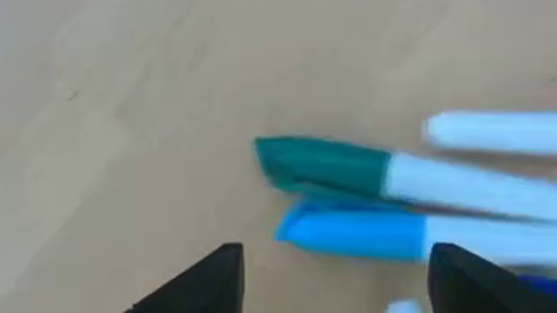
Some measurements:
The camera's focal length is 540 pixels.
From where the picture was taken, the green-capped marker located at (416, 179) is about 14 centimeters away.
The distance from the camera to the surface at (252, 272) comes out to 16 centimeters.
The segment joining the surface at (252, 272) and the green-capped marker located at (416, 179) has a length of 5 centimeters.
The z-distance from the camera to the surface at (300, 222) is 15 centimeters.
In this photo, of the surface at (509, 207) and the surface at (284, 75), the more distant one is the surface at (284, 75).
